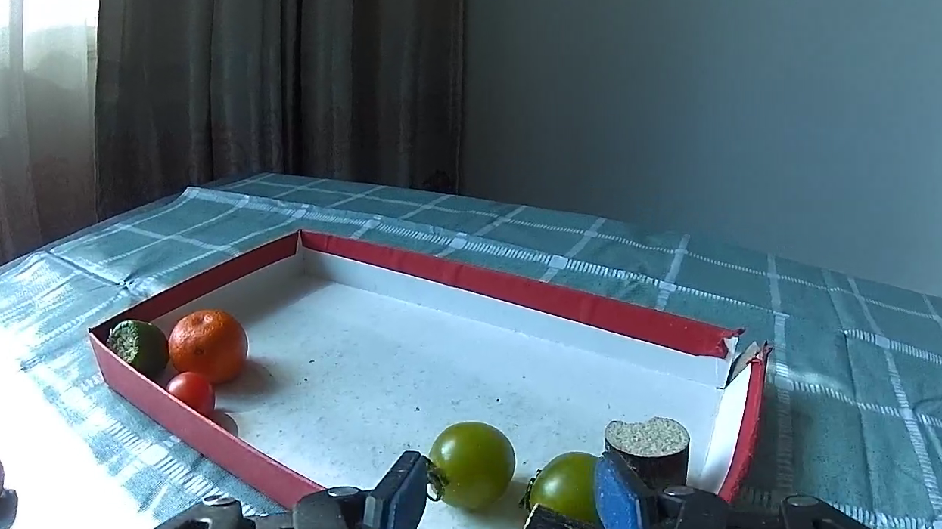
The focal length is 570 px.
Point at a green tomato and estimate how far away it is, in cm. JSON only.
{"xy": [473, 454], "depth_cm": 20.1}
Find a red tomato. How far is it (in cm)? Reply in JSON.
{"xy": [191, 390], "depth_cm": 23.4}
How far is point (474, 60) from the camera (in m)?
1.234
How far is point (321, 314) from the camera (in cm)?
34.7
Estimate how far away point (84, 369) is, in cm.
27.4
